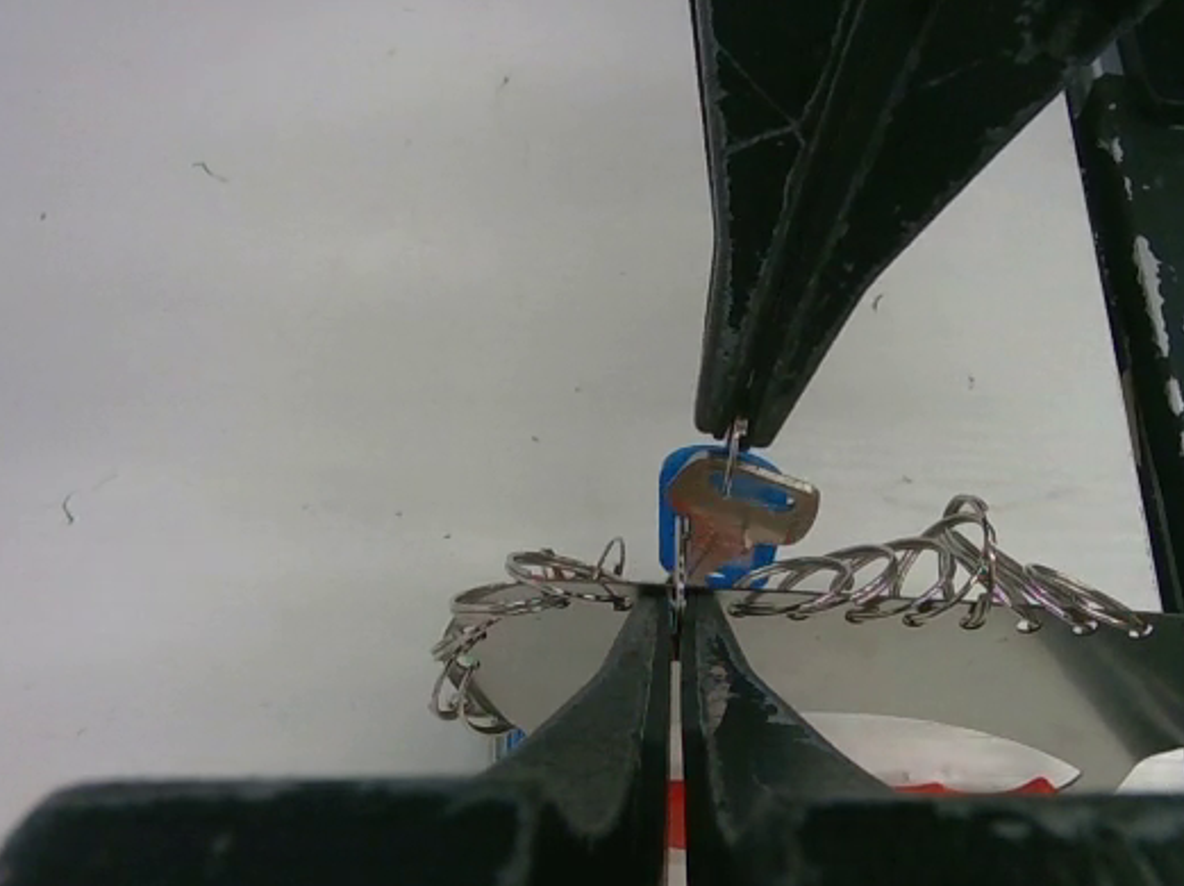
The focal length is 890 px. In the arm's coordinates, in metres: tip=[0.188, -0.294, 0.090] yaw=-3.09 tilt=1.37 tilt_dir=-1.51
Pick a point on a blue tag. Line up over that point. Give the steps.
Blue tag: pixel (746, 489)
Going straight down, the gripper lands at: (706, 728)
Error right in the image ≈ 0.013 m
Error up in the image ≈ 0.013 m
Image right, in the arm's axes = (cos(yaw), sin(yaw)) = (cos(-3.09), sin(-3.09)) = (-0.999, -0.052)
Image up, in the arm's axes = (-sin(yaw), cos(yaw)) = (0.052, -0.999)
Move = error right · image right + error up · image up = 0.013 · (-0.999, -0.052) + 0.013 · (0.052, -0.999) = (-0.012, -0.014) m
New position = tip + move = (0.188, -0.294) + (-0.012, -0.014) = (0.176, -0.308) m
Length of the move = √((-0.012)² + (-0.014)²) = 0.018 m
Lined up before moving (within 0.02 m)? 0.018 < 0.02, so yes
